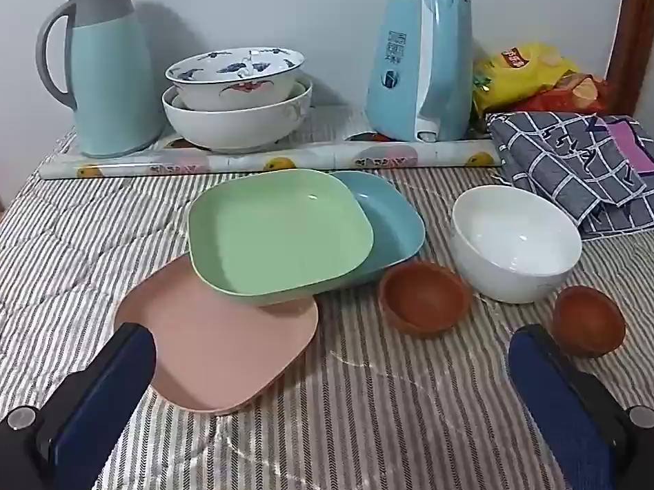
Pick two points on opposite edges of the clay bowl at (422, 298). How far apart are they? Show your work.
Real span ≈ 6.9 cm
Opposite edges: (385, 274), (457, 322)
Span in pixels = √((457 - 385)² + (322 - 274)²) = 87 px
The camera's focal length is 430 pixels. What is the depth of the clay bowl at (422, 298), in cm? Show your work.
Depth = focal length × real span / span in pixels = 430 × 6.9 / 87 = 34.1 cm
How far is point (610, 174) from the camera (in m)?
0.457
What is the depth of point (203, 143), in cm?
47.9
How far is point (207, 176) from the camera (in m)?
0.485
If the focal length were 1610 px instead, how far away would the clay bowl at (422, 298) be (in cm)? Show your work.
Depth = focal length × real span / span in pixels = 1610 × 6.9 / 87 = 127.7 cm
